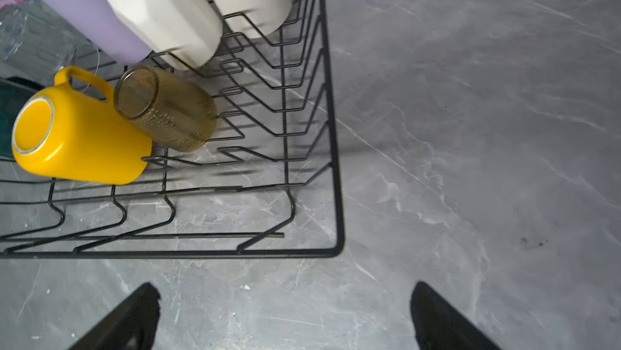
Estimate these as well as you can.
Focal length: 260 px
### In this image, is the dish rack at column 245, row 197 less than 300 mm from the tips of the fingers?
Yes

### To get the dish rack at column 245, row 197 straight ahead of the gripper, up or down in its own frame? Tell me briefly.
Go down.

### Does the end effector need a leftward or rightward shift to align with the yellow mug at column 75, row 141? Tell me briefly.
Left, I think.

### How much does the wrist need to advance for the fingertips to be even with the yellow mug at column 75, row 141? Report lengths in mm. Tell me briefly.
146 mm from the fingertips.

